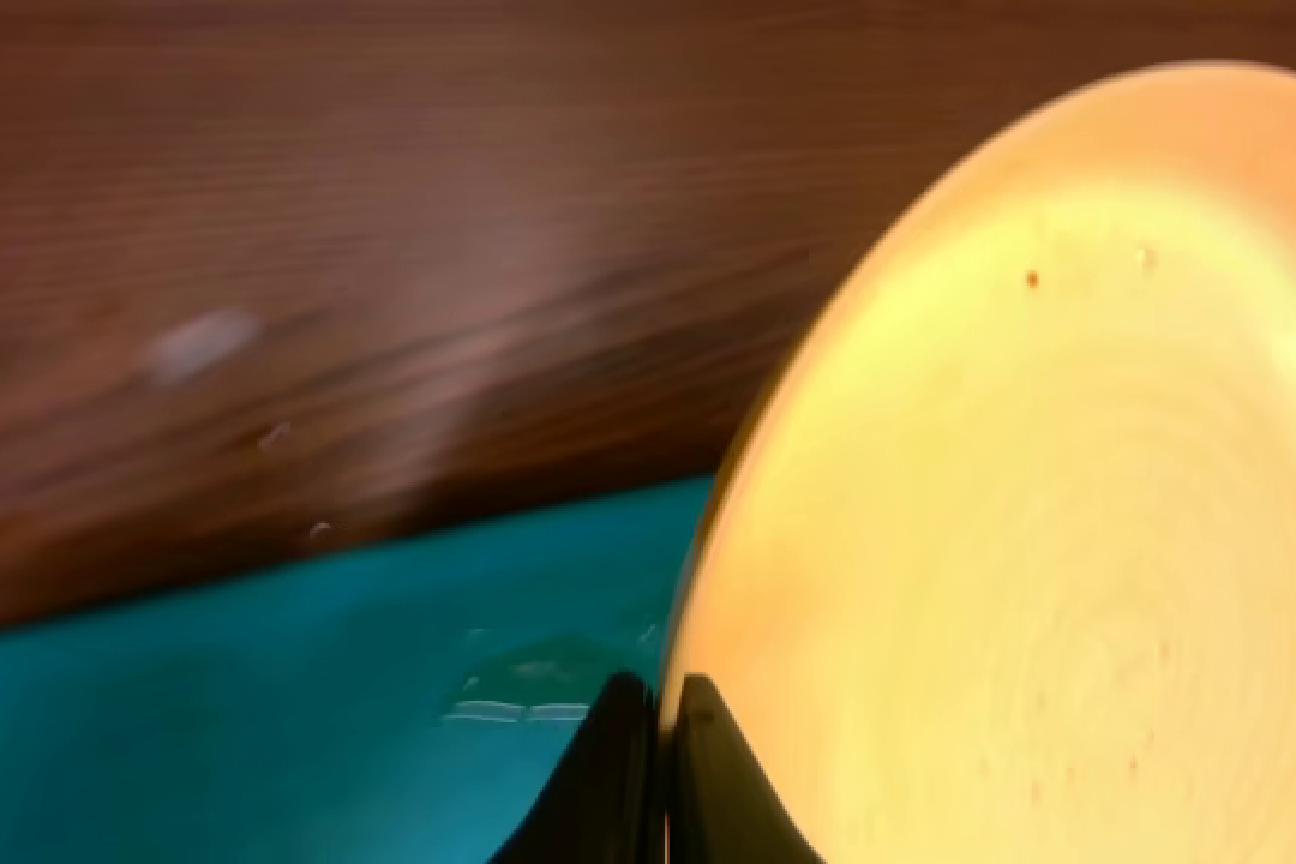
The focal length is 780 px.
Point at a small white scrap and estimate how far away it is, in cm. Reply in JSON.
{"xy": [214, 334], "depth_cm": 22.5}
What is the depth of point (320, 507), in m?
0.24
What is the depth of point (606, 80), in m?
0.27
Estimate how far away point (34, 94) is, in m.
0.21
